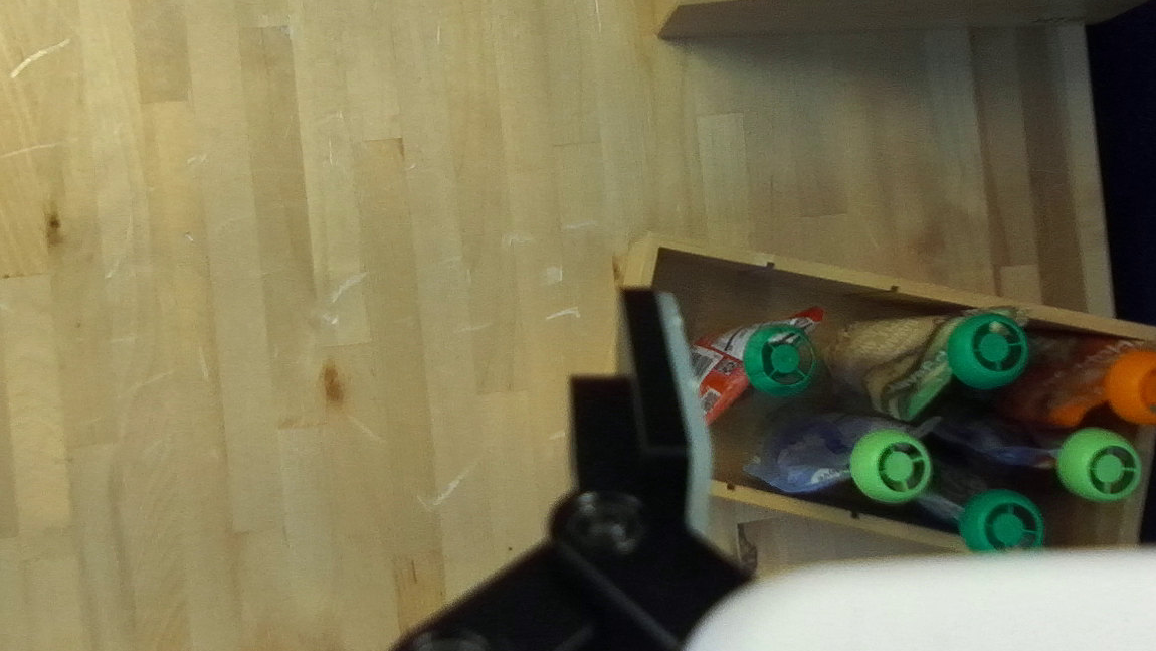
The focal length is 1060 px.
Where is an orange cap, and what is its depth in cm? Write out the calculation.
Location: (1149, 382)
Edge pixels: (1148, 350), (1148, 424)
Span in the image = 424 - 350 = 74 px
Actual span ~ 3.1 cm
Depth = focal length * actual span / span in the image = 1060 * 3.1 / 74 = 44.4 cm
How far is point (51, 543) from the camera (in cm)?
57.5
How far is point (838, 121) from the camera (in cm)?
61.7
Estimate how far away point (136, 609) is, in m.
0.578
